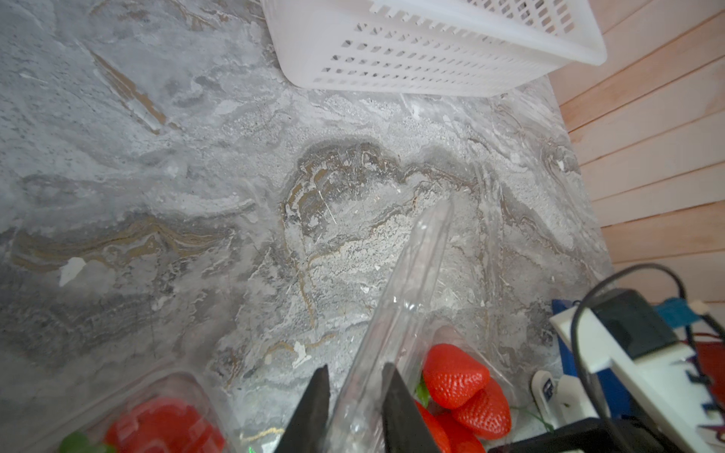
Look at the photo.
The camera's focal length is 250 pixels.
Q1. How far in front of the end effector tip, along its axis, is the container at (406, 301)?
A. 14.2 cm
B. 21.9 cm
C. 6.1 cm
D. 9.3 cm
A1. D

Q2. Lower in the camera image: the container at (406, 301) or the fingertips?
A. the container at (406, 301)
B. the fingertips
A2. B

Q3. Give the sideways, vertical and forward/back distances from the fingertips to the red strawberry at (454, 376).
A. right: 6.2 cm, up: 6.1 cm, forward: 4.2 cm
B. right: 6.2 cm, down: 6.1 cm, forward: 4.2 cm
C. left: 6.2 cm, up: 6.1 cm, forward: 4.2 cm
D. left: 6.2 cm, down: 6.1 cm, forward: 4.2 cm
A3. B

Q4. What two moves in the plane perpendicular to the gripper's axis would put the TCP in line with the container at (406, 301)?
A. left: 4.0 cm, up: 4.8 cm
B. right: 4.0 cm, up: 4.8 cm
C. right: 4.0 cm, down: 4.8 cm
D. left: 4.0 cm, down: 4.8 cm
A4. C

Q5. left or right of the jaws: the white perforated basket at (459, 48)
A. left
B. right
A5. B

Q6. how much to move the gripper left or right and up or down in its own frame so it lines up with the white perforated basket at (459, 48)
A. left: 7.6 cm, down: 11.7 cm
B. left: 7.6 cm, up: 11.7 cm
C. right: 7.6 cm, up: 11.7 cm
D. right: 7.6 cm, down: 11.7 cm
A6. C

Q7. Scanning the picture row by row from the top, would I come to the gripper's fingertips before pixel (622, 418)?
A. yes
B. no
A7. A

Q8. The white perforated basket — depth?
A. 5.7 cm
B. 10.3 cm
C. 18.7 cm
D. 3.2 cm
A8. C

